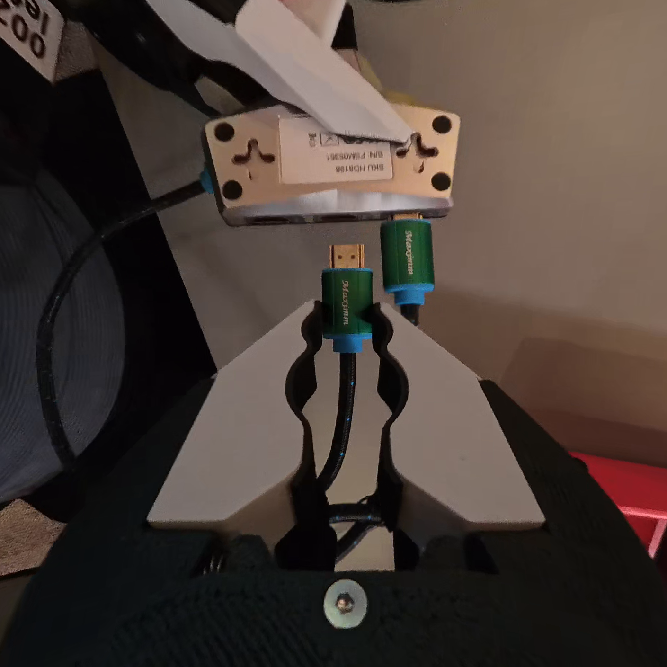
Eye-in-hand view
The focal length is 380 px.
(1) distance camera the silver HDMI switch at 327,160
A rough figure will do. Write numbers in words.
Solution: one hundred forty-two millimetres
(2) Compared with the surface at 440,68, is the surface at 347,128 farther from the camera? Reply YES or NO.
Solution: NO
(3) How far apart are the surface at 570,655 and the silver HDMI switch at 327,160 in real space, point to point? A rough figure will do. Write numbers in words.
Solution: one hundred forty-five millimetres
(4) From the camera, how far is the surface at 570,655? A rough figure will do. Write numbers in words.
Solution: forty-four millimetres
(5) Would you say the surface at 600,522 sits under 40 millimetres away from the camera? Reply YES or NO.
Solution: NO
